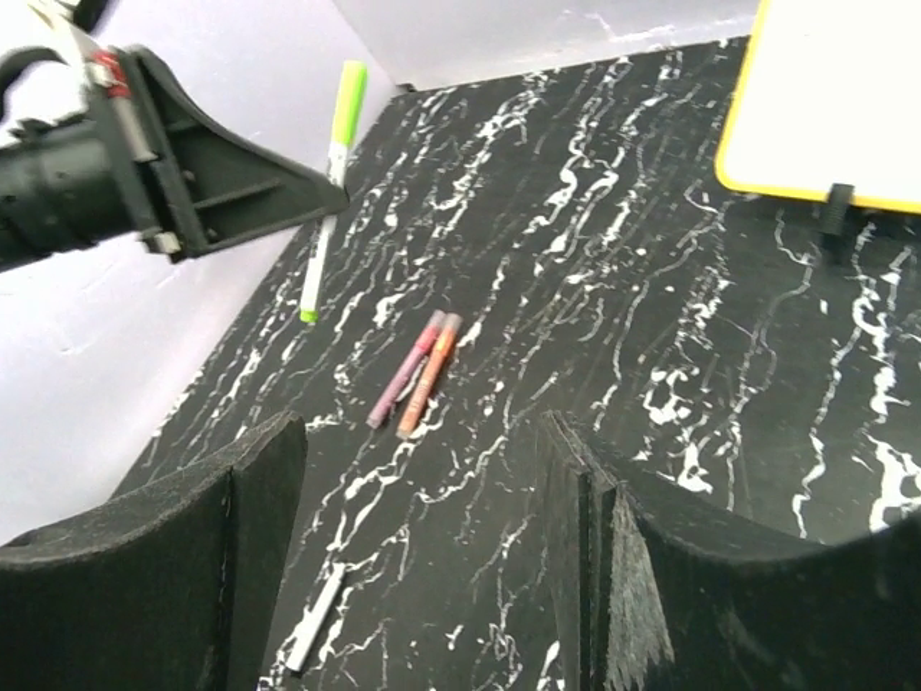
jaw tips to the pen at (429, 331) forward along the approach axis: 0.288 meters
